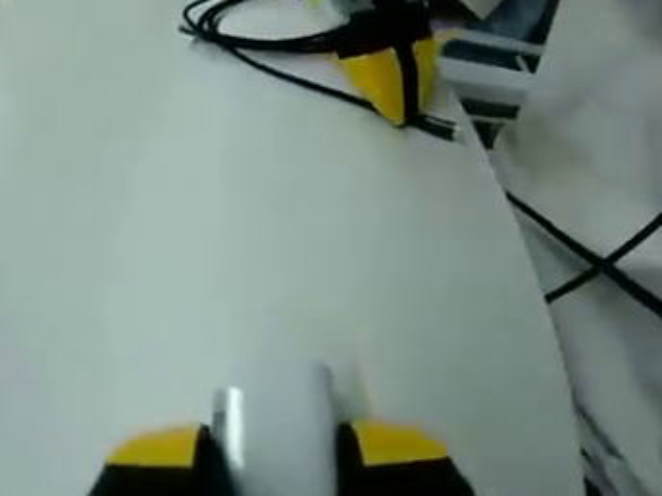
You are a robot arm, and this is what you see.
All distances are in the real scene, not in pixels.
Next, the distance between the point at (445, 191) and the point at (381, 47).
approximately 0.085 m
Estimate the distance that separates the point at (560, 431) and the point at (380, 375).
approximately 0.082 m
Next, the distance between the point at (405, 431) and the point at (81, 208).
approximately 0.191 m
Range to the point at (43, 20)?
approximately 0.385 m
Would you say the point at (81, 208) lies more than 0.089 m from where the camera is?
yes
